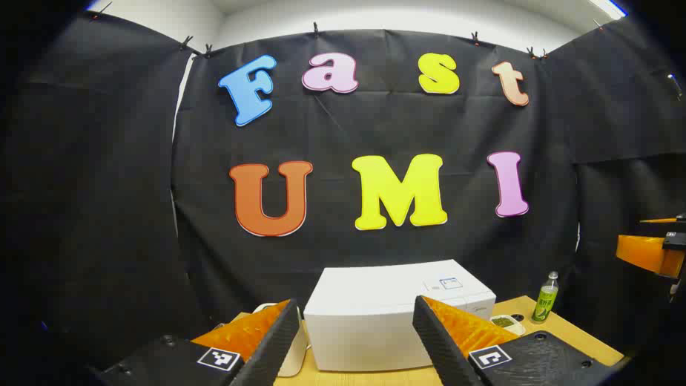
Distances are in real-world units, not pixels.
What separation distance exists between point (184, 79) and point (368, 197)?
106.8cm

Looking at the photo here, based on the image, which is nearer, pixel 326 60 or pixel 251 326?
pixel 251 326

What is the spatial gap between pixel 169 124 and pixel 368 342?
1.110 meters

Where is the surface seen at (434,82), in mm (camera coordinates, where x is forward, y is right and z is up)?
(869, 384, 551)

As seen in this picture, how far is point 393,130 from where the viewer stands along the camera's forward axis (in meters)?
0.861

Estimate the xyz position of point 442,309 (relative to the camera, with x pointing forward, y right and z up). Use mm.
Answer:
(117, 59, -80)

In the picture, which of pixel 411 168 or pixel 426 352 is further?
pixel 411 168

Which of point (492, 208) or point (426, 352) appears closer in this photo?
point (426, 352)

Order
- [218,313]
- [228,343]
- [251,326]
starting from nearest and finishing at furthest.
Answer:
1. [228,343]
2. [251,326]
3. [218,313]

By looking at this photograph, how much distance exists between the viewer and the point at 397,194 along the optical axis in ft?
2.766

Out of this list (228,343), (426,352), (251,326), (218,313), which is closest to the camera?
(228,343)

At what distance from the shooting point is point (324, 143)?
2.830ft

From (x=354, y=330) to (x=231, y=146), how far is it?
2.713ft

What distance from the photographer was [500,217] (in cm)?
79.5

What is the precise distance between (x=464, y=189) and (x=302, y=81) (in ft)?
2.703

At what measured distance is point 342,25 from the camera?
2.933ft

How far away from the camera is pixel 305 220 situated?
32.78 inches

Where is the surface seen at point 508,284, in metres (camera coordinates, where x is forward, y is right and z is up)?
(0.770, 0.710, -0.448)

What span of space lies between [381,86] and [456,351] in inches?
39.16

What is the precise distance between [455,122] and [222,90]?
1.023 m

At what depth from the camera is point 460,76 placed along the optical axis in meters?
0.871

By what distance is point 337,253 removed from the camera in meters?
0.822

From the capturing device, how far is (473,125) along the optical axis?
2.769 ft
